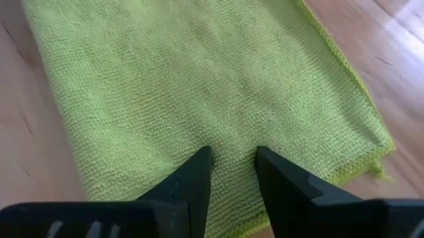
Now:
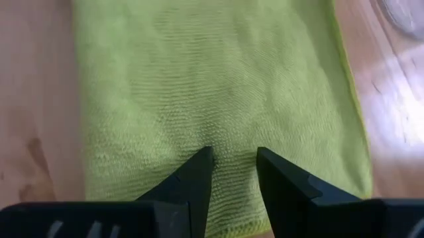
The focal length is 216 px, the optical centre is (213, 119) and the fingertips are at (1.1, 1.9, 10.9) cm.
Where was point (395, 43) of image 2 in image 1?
[386, 4]
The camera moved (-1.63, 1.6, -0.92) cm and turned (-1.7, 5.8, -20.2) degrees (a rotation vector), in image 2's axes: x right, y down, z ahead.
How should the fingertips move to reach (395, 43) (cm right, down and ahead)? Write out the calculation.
In image 1: (386, 4)
Lens distortion: small
Corrected for the turn = (386, 4) rotated by (1.7, -5.8, 20.2) degrees = (382, 64)
Shift in y = 64 - 43 = 21 px
Pixels from centre = 64 - 119 = -55 px
Depth = (focal length * move down - pixels from centre * move ahead) / shift = (216 * 1.6 - (-55) * (-0.92)) / 21 = (345.6 - 50.6) / 21 = 295 / 21 = 14.0 cm
Right of the camera = (x - centre x) * depth / focal length = (395 - 213) * 14.0 / 216 = 11.8 cm
Down from the camera = (y - centre y) * depth / focal length = (43 - 119) * 14.0 / 216 = -4.9 cm
Offset = (right, down, depth) - fingertips = (11.8, -4.9, 14.0) - (1.1, 1.9, 10.9) = (10.7, -6.8, 3.1) cm
Would closing now pinch that exact spot? no
